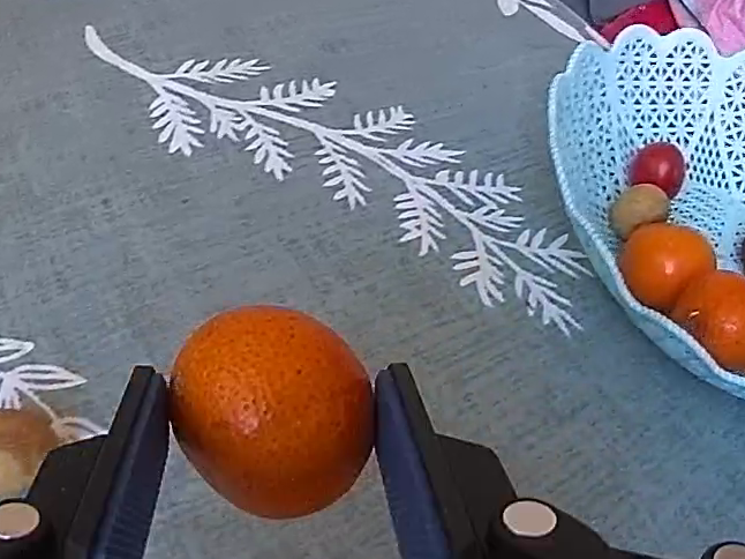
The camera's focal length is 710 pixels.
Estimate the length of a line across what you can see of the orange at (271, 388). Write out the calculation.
Real size ≈ 3.7 cm
Edges: (271, 306), (271, 517)
Size in pixels = 517 - 306 = 211 px
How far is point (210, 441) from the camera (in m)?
0.110
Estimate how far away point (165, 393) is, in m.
0.115
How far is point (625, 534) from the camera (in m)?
0.190
